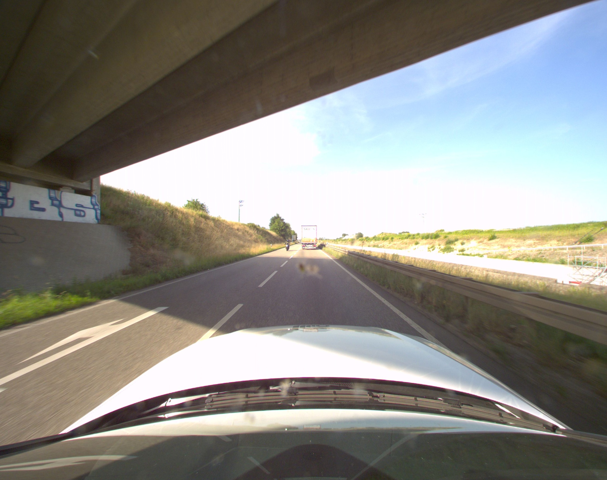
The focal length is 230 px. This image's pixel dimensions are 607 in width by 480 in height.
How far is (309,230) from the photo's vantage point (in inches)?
1465

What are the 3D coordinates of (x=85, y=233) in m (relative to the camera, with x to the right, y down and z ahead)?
(-11.23, -0.25, 11.47)

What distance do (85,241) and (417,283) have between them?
47.8 feet

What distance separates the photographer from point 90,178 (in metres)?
13.1

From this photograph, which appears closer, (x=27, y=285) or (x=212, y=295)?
(x=212, y=295)

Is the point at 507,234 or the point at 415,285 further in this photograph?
the point at 507,234

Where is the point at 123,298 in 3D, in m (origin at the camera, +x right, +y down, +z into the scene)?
(-5.25, 1.67, 6.47)

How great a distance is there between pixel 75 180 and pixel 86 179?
101 centimetres

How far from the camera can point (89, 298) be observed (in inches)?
235

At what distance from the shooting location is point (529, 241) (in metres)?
53.0

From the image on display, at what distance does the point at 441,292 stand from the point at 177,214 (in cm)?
2606

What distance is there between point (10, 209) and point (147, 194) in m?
12.8

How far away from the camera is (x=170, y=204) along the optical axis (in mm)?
25359

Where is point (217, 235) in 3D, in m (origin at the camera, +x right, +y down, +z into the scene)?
(-10.57, -0.34, 26.65)

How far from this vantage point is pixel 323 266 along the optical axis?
13705 millimetres

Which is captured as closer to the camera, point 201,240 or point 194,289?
point 194,289

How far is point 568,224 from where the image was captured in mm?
49722

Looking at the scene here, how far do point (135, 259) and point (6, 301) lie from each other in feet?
23.5

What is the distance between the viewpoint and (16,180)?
11.9 metres

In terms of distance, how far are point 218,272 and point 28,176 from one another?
35.3 feet

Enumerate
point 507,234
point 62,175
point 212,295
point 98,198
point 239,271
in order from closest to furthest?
1. point 212,295
2. point 239,271
3. point 62,175
4. point 98,198
5. point 507,234

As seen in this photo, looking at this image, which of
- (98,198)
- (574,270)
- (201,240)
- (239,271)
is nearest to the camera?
(239,271)

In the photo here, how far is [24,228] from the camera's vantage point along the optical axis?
910cm
